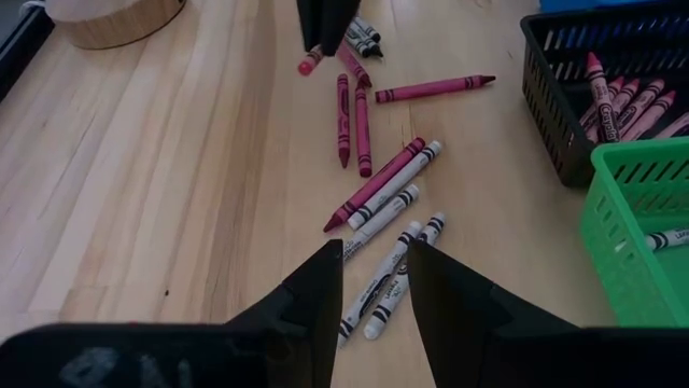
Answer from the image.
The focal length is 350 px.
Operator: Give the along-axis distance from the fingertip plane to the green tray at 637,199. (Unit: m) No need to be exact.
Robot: Around 0.08 m forward.
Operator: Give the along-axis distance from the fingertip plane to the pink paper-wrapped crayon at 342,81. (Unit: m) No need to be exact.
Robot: Around 0.20 m forward.
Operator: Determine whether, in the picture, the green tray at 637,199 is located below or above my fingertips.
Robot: The green tray at 637,199 appears above the fingertips in the picture.
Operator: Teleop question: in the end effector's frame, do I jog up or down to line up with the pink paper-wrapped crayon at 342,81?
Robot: Go up.
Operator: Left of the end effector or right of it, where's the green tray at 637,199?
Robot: That's right.
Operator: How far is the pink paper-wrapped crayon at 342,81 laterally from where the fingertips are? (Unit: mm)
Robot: Looks like 14 mm to the left.
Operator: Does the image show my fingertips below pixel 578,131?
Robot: Yes.
